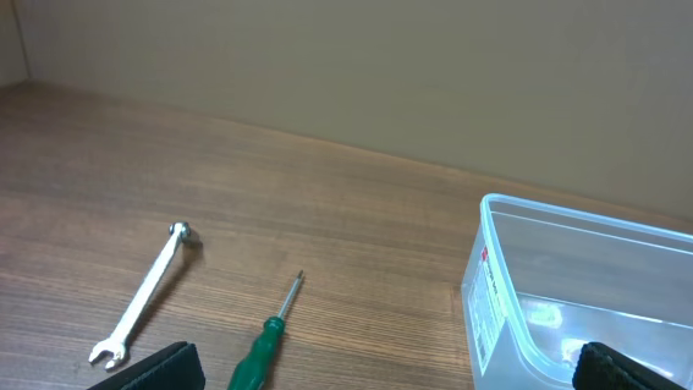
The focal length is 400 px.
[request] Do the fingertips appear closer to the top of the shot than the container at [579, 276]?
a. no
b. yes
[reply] a
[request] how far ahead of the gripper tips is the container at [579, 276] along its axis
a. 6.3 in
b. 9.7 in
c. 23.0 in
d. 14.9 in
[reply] b
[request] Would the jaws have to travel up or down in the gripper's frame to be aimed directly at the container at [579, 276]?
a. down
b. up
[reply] a
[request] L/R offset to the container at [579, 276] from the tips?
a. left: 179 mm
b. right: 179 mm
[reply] b
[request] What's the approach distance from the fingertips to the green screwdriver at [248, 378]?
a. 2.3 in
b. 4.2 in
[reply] b
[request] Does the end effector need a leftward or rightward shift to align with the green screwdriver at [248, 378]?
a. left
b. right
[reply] a
